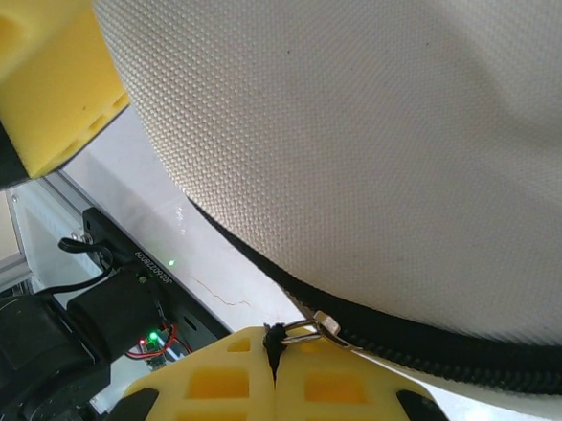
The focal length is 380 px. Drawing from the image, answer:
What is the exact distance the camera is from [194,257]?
28.3 centimetres

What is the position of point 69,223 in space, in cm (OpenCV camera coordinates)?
(-23.7, 1.5, 41.2)

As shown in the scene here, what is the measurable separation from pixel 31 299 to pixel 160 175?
5.10 inches

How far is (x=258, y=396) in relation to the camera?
61 millimetres

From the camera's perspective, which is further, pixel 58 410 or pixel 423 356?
pixel 58 410

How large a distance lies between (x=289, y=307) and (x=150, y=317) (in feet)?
0.47

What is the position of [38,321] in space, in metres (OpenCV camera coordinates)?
(-0.167, 0.077, 0.253)

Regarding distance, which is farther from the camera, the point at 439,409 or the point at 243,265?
the point at 243,265

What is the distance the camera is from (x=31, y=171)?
0.10m

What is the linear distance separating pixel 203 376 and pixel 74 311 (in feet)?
0.87

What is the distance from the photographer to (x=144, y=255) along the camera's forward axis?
33.2 centimetres

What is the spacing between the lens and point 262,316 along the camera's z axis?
10.21 inches

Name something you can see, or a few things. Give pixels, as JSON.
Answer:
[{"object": "bag", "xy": [369, 106]}]

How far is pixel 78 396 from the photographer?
0.852 ft

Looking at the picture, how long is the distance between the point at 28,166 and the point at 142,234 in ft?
0.75

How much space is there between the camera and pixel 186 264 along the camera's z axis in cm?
29.6

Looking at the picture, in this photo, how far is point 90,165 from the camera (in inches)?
12.88

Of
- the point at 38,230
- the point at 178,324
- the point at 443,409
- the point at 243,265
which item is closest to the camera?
the point at 443,409
